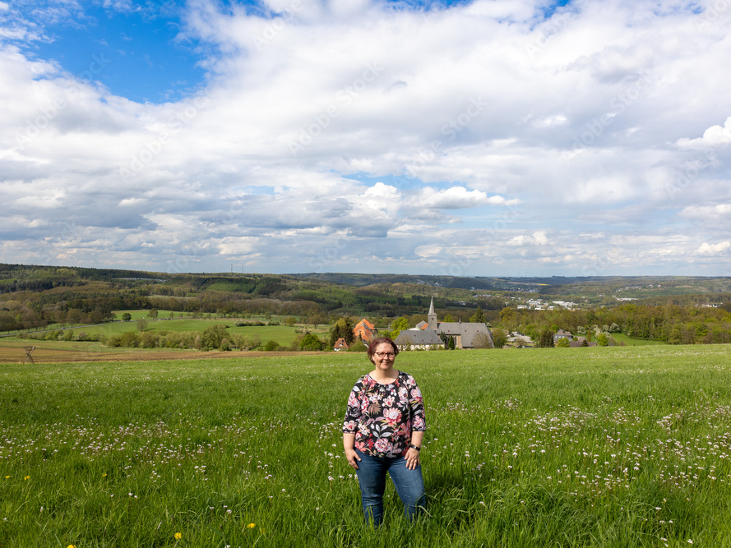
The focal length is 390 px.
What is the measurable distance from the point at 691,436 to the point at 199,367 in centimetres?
2597

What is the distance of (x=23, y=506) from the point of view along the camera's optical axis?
4463mm

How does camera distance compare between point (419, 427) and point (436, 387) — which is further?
point (436, 387)

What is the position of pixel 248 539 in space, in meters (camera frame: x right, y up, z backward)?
(-1.07, -2.45, -3.64)

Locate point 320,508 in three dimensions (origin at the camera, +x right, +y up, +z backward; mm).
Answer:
(-464, -2465, -4098)

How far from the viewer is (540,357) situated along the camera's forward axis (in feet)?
87.9

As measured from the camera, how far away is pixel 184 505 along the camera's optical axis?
4.38 metres

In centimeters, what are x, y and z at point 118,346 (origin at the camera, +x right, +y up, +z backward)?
(-4294, -1283, -7037)

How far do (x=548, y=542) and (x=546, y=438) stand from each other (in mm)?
3034

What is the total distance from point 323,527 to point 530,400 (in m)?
7.52

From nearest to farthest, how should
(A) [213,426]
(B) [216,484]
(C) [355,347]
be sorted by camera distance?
(B) [216,484] → (A) [213,426] → (C) [355,347]

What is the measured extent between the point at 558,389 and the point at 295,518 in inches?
393

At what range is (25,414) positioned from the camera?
9588 millimetres

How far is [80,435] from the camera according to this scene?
751cm

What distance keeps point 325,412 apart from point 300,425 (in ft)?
4.64

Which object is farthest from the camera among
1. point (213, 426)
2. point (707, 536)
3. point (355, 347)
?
point (355, 347)

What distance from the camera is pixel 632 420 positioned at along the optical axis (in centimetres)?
737

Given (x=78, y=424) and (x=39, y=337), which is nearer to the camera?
(x=78, y=424)

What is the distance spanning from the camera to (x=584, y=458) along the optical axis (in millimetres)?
5092

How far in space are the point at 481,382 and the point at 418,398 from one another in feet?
35.2

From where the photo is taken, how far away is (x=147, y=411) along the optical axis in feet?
33.1

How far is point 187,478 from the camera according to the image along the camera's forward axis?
517cm

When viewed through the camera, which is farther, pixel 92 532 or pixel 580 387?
pixel 580 387
